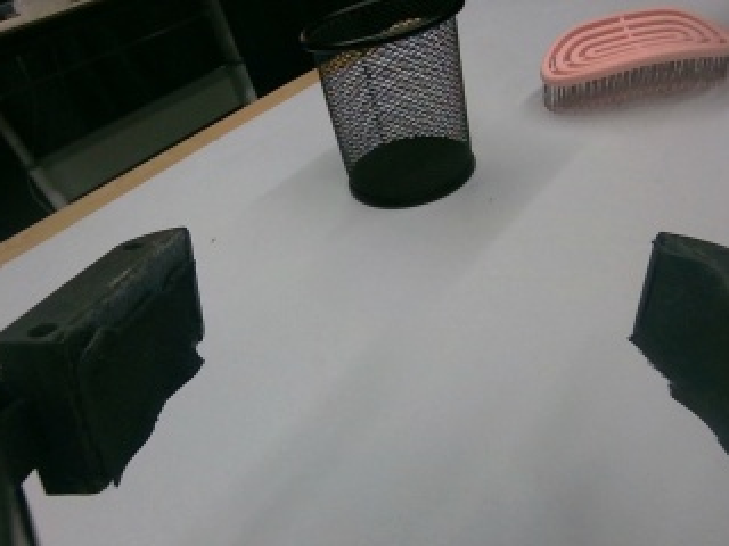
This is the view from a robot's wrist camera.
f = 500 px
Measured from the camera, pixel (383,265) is twenty-six centimetres away.
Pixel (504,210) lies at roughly twenty-seven centimetres from the camera.
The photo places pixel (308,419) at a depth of twenty centimetres.
